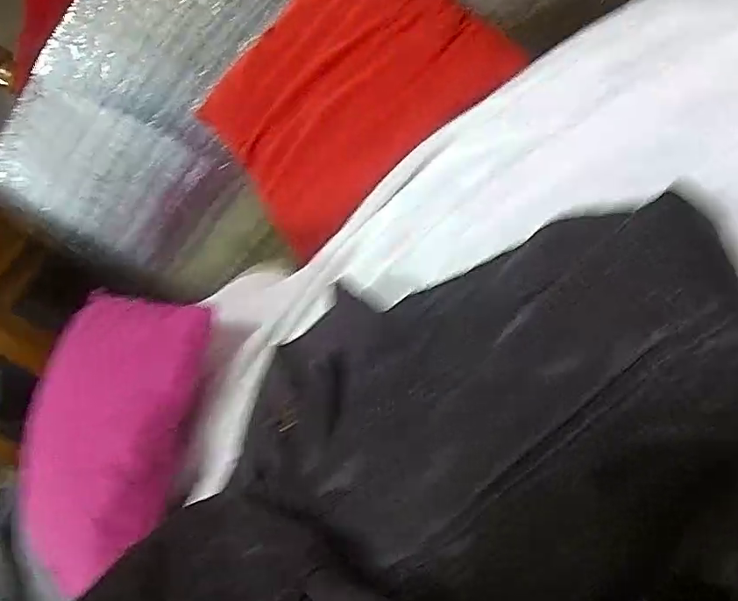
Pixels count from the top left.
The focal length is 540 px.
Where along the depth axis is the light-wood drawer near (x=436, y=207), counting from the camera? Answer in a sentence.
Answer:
No light-wood drawer in view, so I can't say.
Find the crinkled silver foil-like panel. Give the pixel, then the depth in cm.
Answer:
(x=180, y=101), 86.2 centimeters
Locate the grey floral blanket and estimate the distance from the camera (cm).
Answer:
I don't see the grey floral blanket anywhere in the frame.
